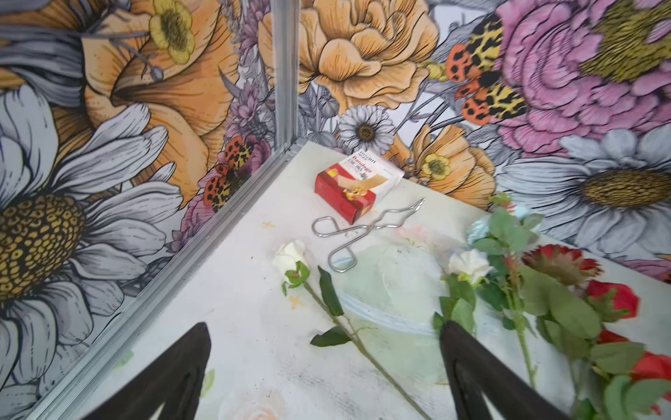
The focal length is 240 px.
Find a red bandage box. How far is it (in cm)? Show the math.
Location: (362, 178)
Opposite edges: (340, 161), (376, 200)
Apparent size = sqrt((376 - 340)^2 + (200 - 161)^2) = 53 px
True size: about 10.5 cm
Distance = focal length * true size / apparent size = 240 * 10.5 / 53 = 47.5 cm
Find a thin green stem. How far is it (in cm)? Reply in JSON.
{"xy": [352, 337], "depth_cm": 31.9}
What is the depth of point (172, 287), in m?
0.34
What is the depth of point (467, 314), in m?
0.32
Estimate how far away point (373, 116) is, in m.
0.49
